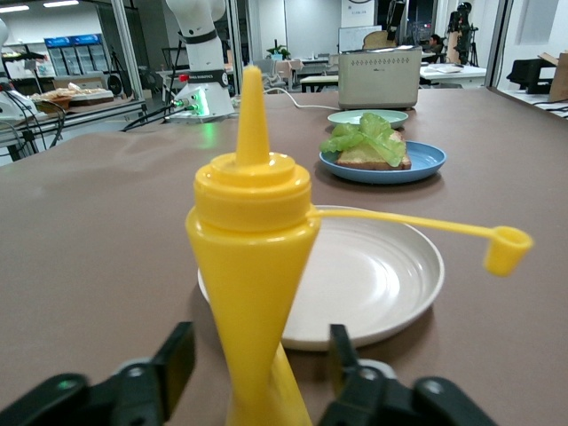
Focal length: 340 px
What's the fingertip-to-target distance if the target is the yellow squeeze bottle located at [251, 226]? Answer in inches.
about 3.5 in
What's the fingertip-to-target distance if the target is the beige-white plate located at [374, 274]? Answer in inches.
about 6.1 in
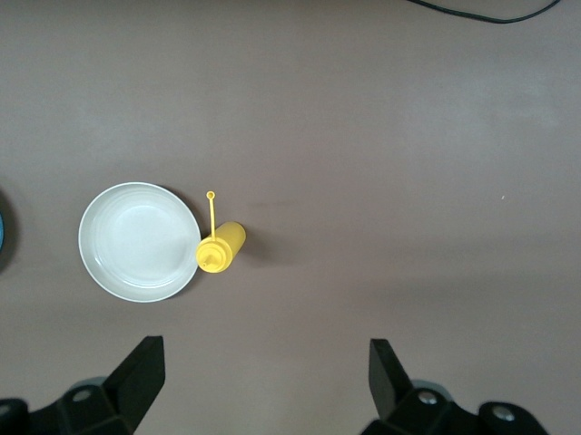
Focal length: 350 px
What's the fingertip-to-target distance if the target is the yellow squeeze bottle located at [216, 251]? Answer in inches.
about 11.1 in
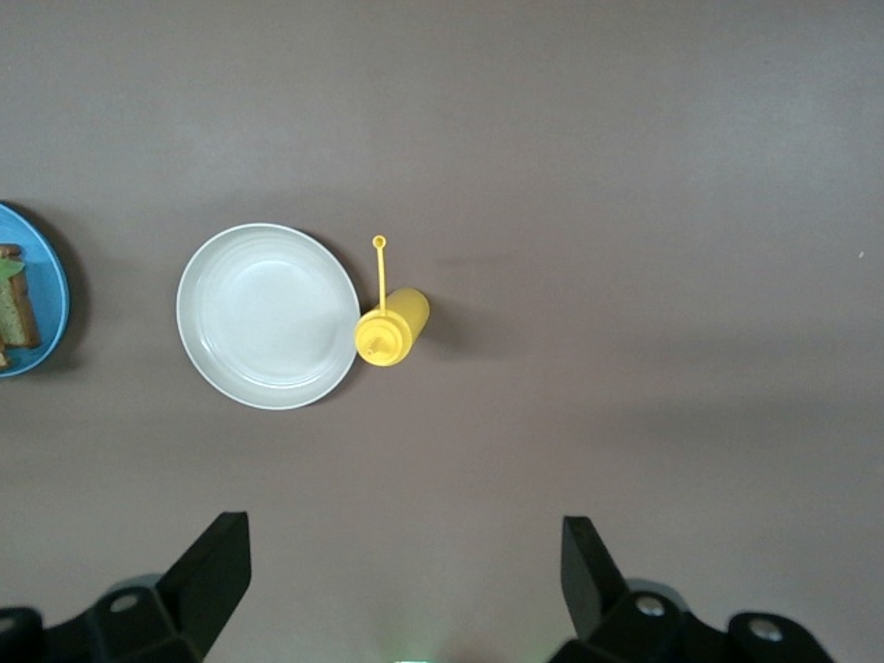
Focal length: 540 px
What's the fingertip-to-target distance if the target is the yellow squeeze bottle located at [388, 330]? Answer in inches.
about 10.4 in
